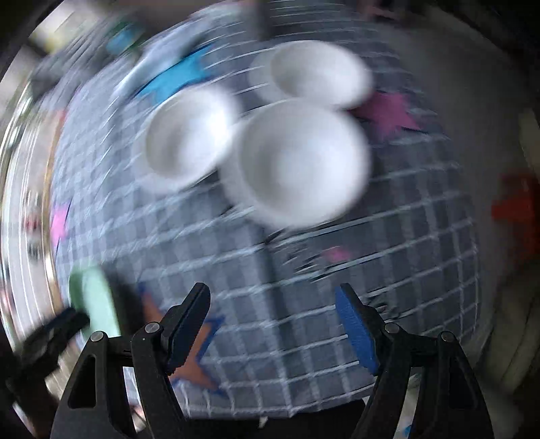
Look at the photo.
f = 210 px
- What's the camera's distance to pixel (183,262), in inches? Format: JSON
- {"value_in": 8.8}
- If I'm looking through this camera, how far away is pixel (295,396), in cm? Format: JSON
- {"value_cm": 19.9}
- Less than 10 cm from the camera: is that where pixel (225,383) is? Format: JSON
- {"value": false}
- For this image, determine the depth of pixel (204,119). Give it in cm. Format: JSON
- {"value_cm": 23.0}
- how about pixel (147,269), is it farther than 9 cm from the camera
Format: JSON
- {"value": true}
